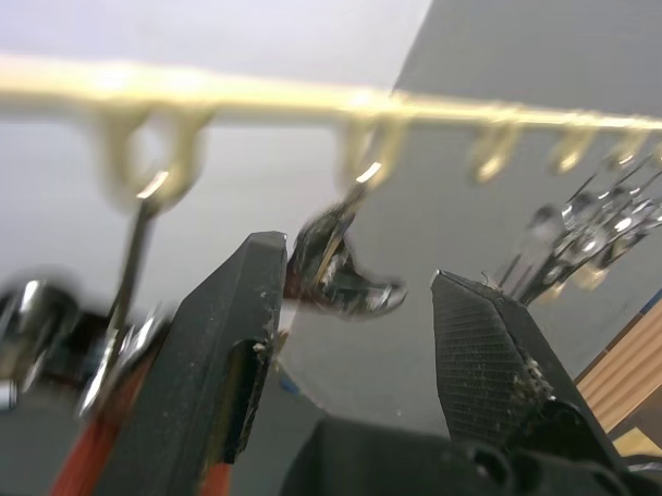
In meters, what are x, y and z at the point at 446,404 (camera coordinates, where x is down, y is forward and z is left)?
(0.032, 0.087, -0.024)

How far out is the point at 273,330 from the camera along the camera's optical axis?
0.068 meters

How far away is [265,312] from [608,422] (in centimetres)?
76.0

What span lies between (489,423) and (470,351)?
0.049ft

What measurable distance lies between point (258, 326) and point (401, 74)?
31.43 inches

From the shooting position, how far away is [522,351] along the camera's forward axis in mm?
70

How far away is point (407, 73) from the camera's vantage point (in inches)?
30.25

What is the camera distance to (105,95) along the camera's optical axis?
10.8 cm

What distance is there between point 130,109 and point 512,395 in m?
0.108

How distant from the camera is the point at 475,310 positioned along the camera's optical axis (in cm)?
8.5

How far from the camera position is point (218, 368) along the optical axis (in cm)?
6.0

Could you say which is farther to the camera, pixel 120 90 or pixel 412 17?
pixel 412 17

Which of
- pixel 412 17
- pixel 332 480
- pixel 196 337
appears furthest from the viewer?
pixel 412 17

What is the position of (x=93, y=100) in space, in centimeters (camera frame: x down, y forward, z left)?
(-3.8, 10.8, 6.1)

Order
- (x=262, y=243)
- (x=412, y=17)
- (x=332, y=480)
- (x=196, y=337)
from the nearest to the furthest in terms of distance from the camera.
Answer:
(x=332, y=480)
(x=196, y=337)
(x=262, y=243)
(x=412, y=17)

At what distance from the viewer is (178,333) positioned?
0.066 m

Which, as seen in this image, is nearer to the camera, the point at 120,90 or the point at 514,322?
the point at 514,322

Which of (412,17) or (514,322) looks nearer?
(514,322)

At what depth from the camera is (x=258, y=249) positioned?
8.6 cm

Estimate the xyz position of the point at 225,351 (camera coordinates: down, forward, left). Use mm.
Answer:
(15, 62, 15)

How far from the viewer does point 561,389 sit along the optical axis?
6.5 centimetres

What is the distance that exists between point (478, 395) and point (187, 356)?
50 mm
